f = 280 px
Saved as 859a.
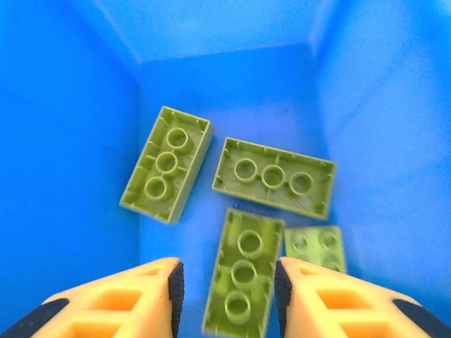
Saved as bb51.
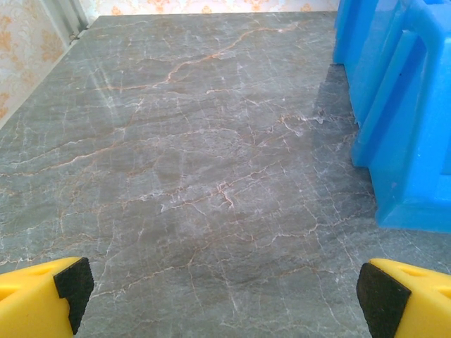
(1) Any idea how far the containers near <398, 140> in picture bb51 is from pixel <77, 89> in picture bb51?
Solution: 29.7 cm.
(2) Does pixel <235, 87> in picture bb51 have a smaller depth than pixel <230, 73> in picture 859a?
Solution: No.
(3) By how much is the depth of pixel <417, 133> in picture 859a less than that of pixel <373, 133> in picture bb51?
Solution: 8.4 cm.
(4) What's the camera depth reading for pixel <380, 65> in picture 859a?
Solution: 10.6 cm.
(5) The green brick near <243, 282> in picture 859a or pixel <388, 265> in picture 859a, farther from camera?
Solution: The green brick near <243, 282> in picture 859a.
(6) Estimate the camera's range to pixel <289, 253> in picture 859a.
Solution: 15.3 cm.
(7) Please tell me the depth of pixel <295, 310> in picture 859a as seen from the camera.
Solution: 7.1 cm.
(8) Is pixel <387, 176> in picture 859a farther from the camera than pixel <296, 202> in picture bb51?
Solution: No.
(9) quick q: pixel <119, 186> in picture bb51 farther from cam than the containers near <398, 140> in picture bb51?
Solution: Yes.
